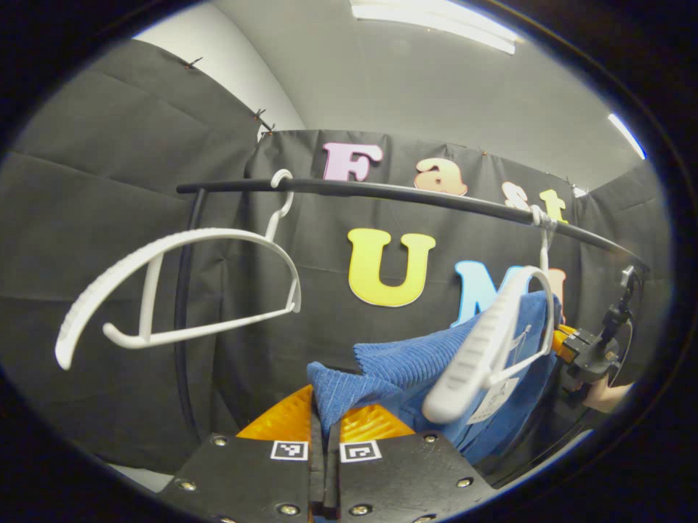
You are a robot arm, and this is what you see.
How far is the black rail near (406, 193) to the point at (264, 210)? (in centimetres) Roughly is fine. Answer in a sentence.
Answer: My estimate is 78 centimetres.
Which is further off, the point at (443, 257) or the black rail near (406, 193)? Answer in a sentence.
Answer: It's the point at (443, 257).
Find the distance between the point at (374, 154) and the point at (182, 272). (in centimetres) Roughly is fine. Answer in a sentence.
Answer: It's about 100 centimetres.
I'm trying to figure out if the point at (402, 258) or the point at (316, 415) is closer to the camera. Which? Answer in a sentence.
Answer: I'd say the point at (316, 415).
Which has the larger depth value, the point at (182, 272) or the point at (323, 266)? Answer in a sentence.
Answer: The point at (323, 266), it's more distant.
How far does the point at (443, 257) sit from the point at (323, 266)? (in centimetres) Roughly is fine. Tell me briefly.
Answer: approx 48 centimetres
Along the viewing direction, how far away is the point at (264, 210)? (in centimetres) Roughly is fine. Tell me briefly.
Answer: 88 centimetres, roughly.
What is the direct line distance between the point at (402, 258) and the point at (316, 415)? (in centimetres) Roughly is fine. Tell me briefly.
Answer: roughly 85 centimetres
